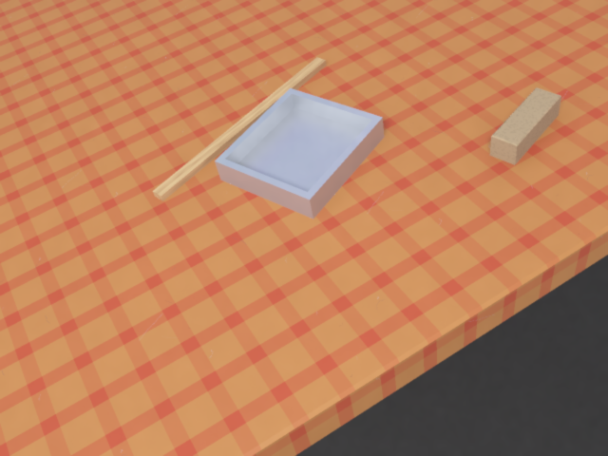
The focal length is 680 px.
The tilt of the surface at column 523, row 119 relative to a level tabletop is 0°.
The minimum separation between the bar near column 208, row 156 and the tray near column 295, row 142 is 0.012 m.
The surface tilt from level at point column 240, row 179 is 90°.
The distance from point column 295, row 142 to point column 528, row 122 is 0.154 m.
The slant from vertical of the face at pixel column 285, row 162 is 90°.
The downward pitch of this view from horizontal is 47°.
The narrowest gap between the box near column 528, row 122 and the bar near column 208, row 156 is 0.159 m.
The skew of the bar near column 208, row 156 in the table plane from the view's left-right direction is 49°.
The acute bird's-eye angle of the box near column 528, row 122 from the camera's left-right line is 49°.
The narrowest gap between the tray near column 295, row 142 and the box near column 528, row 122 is 0.073 m.
